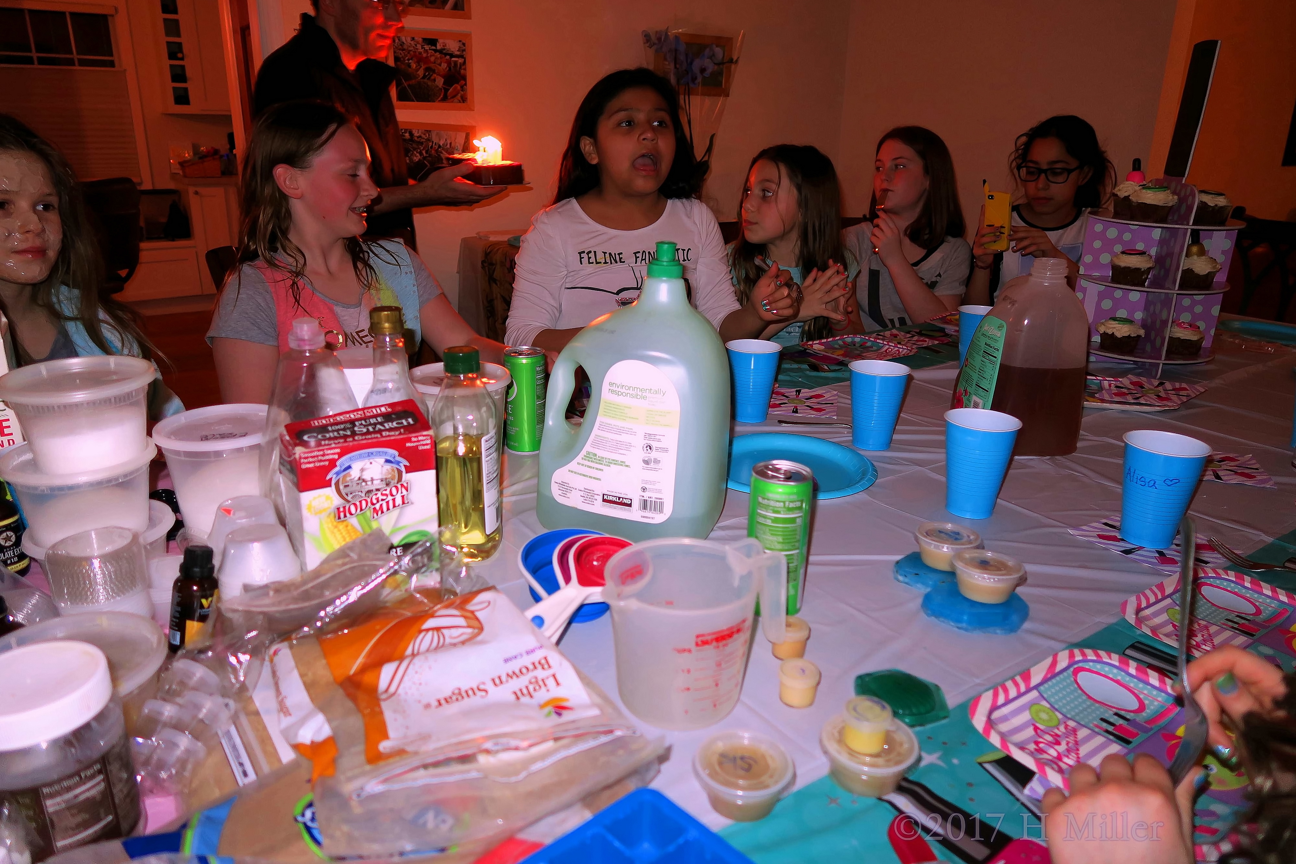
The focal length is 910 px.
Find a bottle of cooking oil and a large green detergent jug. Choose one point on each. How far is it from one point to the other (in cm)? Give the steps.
Bottle of cooking oil: pixel (468, 457), depth ≈ 80.7 cm
Large green detergent jug: pixel (639, 419), depth ≈ 82.1 cm
Offset across the image ≈ 15.5 cm
Depth offset = 82.1 − 80.7 = 1.4 cm
Distance = √(offset across the image² + depth offset²) = √(15.5² + 1.4²) = 15.6 cm
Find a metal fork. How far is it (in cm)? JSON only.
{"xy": [1191, 705], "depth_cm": 64.6}
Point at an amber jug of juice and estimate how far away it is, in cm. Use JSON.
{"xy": [1031, 359], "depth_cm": 112.6}
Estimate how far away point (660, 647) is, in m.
0.622
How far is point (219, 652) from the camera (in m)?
0.653
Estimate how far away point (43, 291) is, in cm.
127.0
